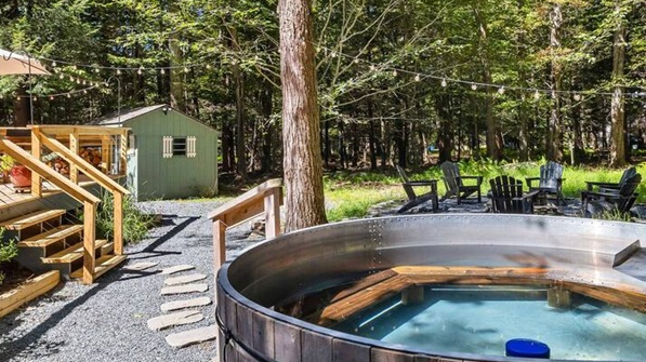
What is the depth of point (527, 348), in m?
1.657
